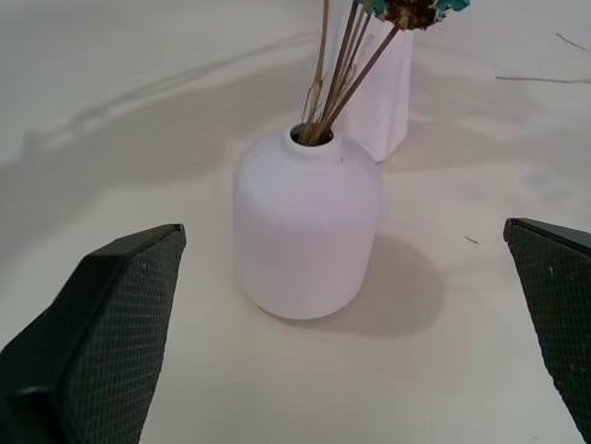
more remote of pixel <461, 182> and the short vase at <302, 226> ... Pixel <461, 182>
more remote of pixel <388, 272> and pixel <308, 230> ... Pixel <388, 272>
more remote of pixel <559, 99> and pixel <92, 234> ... Pixel <559, 99>
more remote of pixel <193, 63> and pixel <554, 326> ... Pixel <193, 63>
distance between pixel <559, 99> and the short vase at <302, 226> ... 35.9 cm
